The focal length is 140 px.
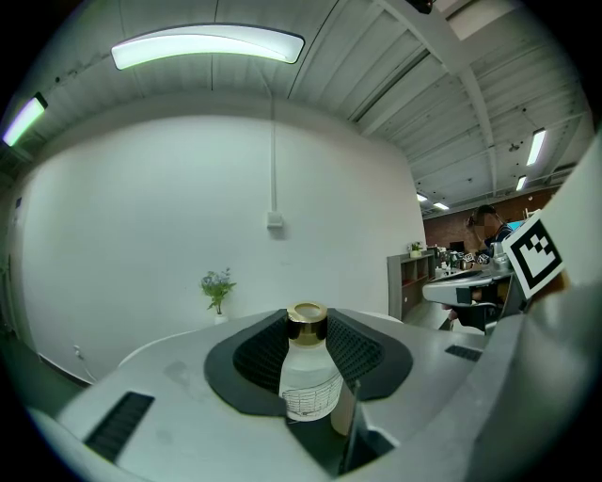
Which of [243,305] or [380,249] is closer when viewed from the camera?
[243,305]

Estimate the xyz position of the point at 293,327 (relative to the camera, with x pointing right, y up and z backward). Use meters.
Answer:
(-0.008, -0.067, -0.099)

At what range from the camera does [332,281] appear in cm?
92.1

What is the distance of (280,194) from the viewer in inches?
33.92

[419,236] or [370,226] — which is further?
[419,236]

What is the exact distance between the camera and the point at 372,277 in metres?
1.062

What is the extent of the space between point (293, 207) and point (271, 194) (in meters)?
0.163

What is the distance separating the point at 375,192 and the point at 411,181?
37.46 inches

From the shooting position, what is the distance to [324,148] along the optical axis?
1.050 metres

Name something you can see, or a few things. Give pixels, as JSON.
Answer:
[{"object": "small clear bottle", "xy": [308, 374]}]

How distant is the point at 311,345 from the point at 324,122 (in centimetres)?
157.7

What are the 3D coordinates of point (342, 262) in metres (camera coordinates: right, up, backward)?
(0.275, -0.149, -0.969)

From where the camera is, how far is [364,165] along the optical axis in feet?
3.980

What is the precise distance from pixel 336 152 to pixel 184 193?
1.162 meters

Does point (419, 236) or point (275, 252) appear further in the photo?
point (419, 236)

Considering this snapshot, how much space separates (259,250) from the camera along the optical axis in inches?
30.44

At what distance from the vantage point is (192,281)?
0.620 metres

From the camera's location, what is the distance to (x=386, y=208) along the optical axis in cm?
123.9
